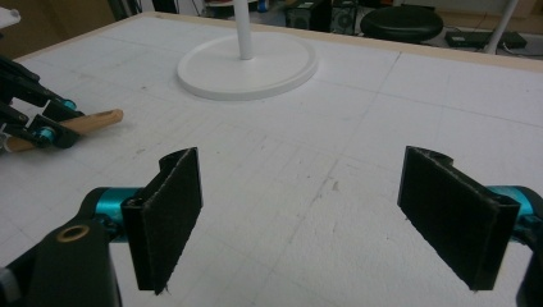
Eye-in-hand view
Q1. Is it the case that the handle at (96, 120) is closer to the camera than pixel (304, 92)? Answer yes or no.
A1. yes

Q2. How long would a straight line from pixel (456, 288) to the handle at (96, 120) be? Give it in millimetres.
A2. Around 344 millimetres.

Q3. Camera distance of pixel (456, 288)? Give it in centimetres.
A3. 16.9 centimetres, roughly.

